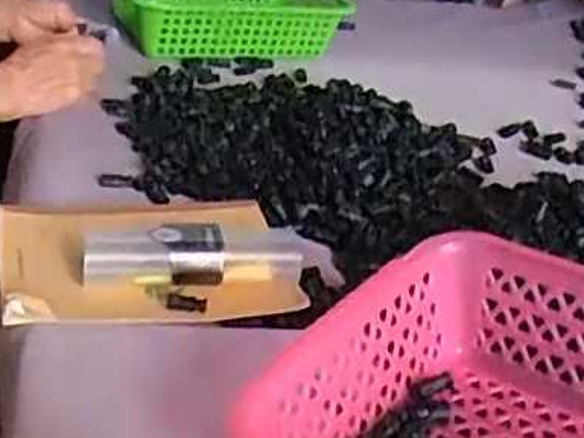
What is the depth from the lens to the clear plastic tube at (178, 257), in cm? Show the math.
Edge pixels: (82, 253), (302, 255)
Real size across the line of sight ≈ 15.6 cm
Size in pixels = √((302 − 82)² + (255 − 253)²) = 220 px
Focal length ≈ 850 px
Depth = focal length × real size ÷ size in pixels = 850 × 15.6 ÷ 220 = 60.3 cm
